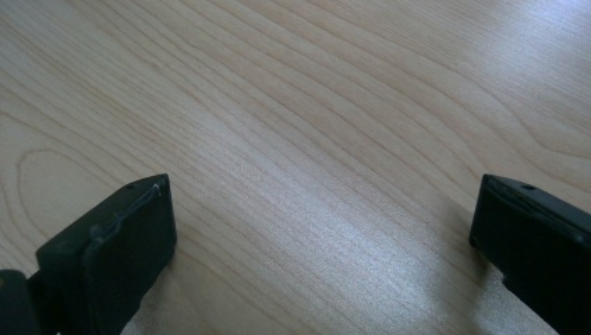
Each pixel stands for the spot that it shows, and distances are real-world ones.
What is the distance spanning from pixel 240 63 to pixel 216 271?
8.6cm

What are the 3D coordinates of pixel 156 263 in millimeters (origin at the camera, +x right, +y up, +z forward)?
(-34, -24, 74)

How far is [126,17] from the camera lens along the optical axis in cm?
14.5

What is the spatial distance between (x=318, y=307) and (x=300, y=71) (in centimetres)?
9.1

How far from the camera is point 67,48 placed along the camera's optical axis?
0.137 m

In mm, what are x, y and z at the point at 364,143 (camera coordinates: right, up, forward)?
(26, 9, 113)

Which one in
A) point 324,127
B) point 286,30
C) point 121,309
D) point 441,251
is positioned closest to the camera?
point 121,309

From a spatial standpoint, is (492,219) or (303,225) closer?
(492,219)

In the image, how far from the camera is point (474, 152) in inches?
4.35

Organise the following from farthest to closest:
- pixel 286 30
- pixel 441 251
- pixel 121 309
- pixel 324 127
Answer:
1. pixel 286 30
2. pixel 324 127
3. pixel 441 251
4. pixel 121 309

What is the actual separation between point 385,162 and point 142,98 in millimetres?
99

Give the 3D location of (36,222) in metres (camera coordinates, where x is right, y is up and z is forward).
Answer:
(-0.086, -0.018, 0.100)

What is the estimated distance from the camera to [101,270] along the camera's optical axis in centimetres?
5.4

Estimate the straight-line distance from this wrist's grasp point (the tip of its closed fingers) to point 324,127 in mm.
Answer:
22

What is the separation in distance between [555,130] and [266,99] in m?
0.112

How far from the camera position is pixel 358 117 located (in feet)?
0.387

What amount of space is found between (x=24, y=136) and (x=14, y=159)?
10 mm

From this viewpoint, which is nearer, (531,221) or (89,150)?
(531,221)

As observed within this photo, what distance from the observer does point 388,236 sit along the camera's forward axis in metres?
0.097

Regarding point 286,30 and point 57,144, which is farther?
point 286,30

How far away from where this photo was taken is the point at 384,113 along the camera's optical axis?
0.389 feet

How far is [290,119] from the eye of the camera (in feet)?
0.386

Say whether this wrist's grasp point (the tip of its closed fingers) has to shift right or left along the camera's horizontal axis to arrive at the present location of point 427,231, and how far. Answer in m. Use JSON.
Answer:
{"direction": "right", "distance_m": 0.034}

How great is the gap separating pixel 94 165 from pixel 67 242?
0.069m

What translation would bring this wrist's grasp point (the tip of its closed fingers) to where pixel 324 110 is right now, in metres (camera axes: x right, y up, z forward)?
(0.003, 0.029, 0.007)

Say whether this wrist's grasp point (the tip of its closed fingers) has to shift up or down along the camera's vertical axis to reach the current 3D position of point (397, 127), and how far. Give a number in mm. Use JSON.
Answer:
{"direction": "up", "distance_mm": 22}

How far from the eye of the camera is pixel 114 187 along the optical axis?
10.6cm
